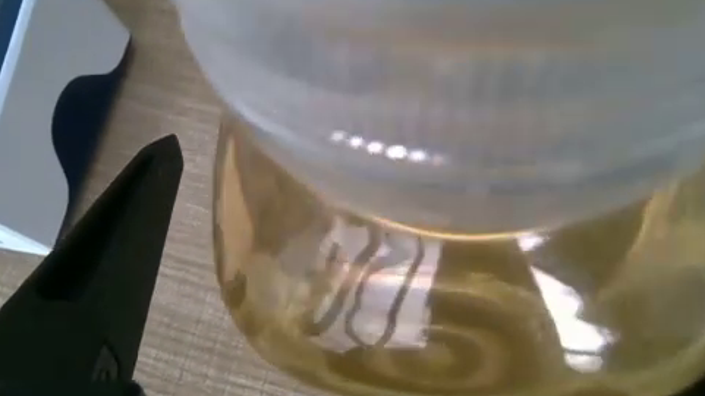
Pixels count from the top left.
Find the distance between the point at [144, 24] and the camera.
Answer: The depth is 244 millimetres.
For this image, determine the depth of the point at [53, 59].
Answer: It's 176 millimetres away.
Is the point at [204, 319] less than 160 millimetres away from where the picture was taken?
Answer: No
